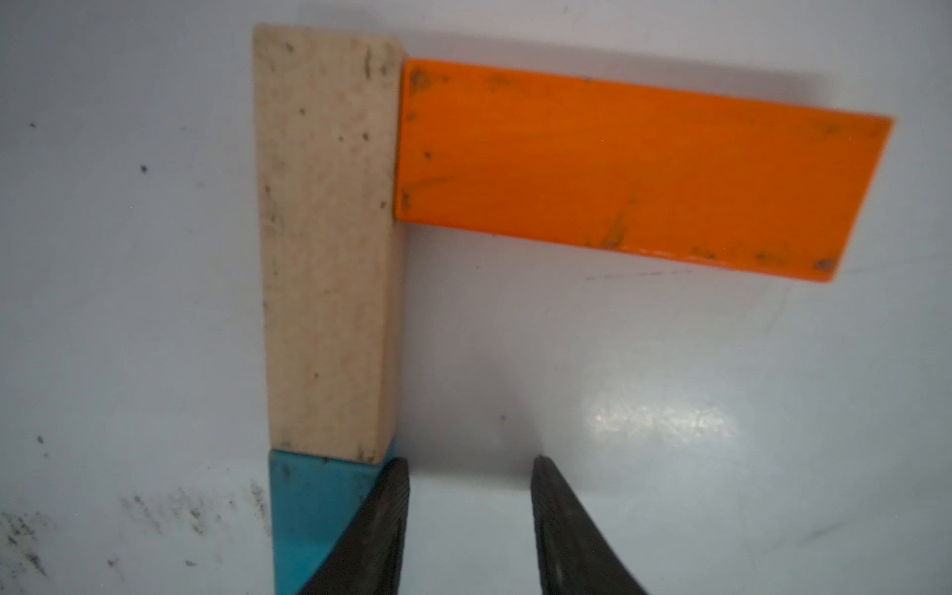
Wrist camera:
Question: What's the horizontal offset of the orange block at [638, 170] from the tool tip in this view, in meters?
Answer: 0.03 m to the right

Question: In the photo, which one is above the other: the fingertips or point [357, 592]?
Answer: the fingertips

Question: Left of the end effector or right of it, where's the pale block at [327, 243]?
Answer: left

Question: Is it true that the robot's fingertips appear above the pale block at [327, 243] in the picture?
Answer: no

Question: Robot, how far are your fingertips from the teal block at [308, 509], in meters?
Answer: about 0.04 m

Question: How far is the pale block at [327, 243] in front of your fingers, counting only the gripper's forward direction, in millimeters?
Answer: about 6 mm

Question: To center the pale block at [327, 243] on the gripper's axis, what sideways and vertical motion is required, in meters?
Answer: 0.03 m to the left, 0.06 m up

